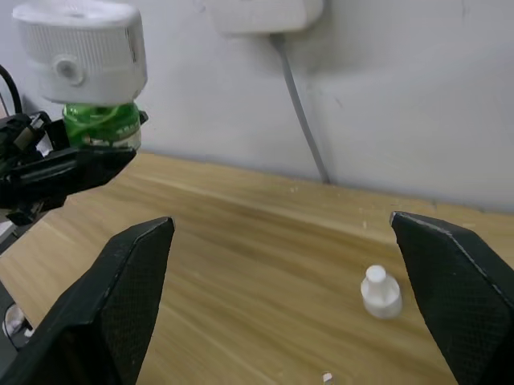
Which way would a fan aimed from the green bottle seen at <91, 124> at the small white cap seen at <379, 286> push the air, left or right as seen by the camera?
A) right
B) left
A) right
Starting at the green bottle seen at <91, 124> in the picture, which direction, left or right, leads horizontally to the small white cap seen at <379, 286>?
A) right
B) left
A) right
